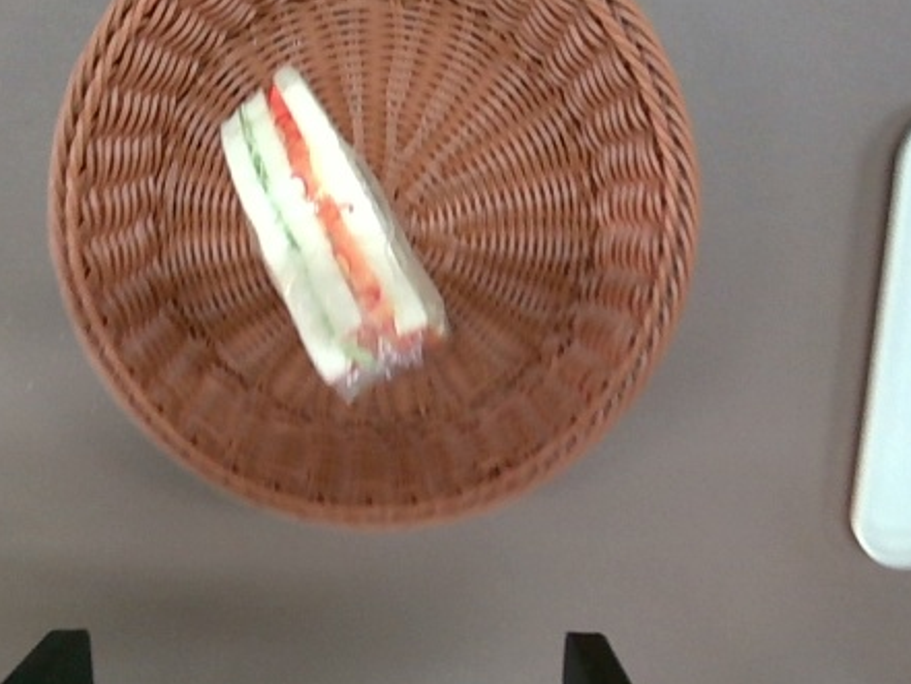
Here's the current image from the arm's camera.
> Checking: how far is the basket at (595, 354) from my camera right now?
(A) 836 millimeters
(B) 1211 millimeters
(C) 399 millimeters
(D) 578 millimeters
(C)
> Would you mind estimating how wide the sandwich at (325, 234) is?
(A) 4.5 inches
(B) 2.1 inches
(B)
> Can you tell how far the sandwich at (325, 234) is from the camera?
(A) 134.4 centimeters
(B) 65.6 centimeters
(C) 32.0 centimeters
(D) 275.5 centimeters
(C)
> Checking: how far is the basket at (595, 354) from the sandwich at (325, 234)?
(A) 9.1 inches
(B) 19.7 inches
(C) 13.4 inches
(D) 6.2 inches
(D)
